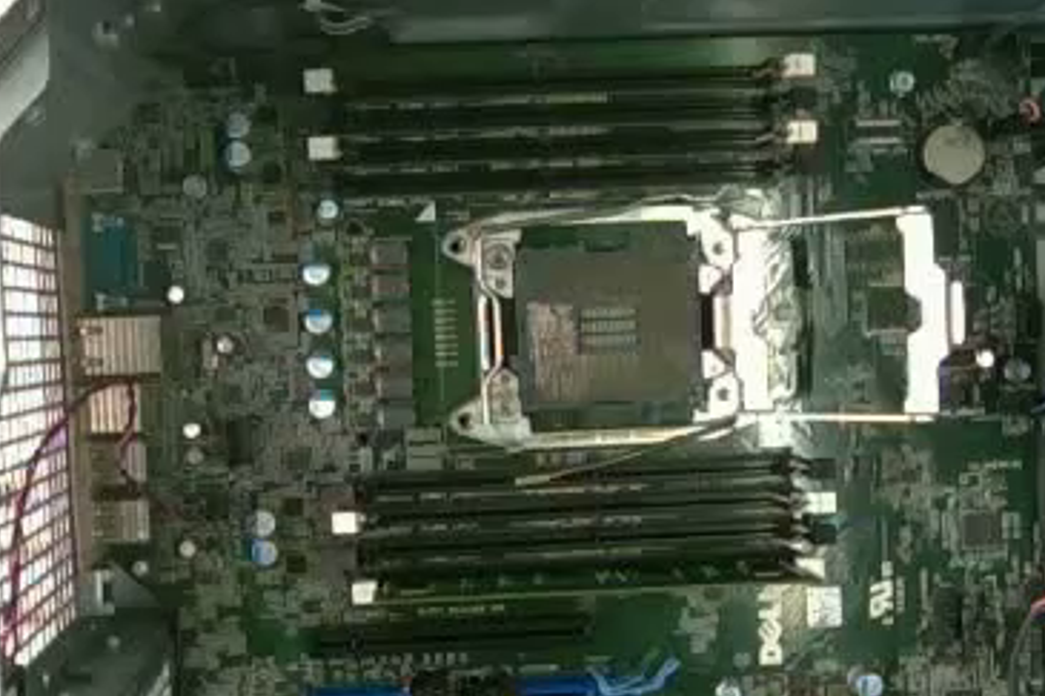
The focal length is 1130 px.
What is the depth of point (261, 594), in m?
0.360
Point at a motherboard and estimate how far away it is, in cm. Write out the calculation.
Location: (594, 376)
Edges: (82, 428), (1032, 461)
Size in pixels = sqrt((1032 - 82)^2 + (461 - 428)^2) = 951 px
Actual size ≈ 30.3 cm
Distance = focal length * actual size / size in pixels = 1130 * 30.3 / 951 = 36.0 cm
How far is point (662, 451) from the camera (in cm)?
36.1
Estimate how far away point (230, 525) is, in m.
0.358
